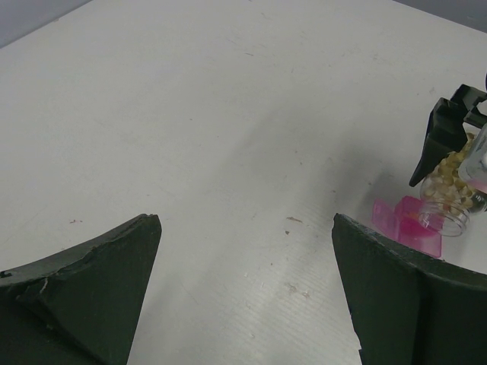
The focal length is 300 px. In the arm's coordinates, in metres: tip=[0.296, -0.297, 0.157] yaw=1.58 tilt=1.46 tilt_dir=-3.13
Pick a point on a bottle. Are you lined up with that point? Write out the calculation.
Bottle: at (450, 199)
Going straight down, the gripper lands at: (238, 291)
Error right in the image: about 0.176 m
Error up in the image: about 0.063 m
Image right, in the arm's axes = (cos(yaw), sin(yaw)) = (cos(1.58), sin(1.58)) = (-0.009, 1.000)
Image up, in the arm's axes = (-sin(yaw), cos(yaw)) = (-1.000, -0.009)
Move = error right * image right + error up * image up = 0.176 * (-0.009, 1.000) + 0.063 * (-1.000, -0.009) = (-0.065, 0.175) m
Target = tip + move = (0.296, -0.297) + (-0.065, 0.175) = (0.231, -0.122) m
Length of the move = sqrt((-0.065)^2 + 0.175^2) = 0.187 m
Lined up (within 0.02 m)? 0.187 >= 0.02, so no
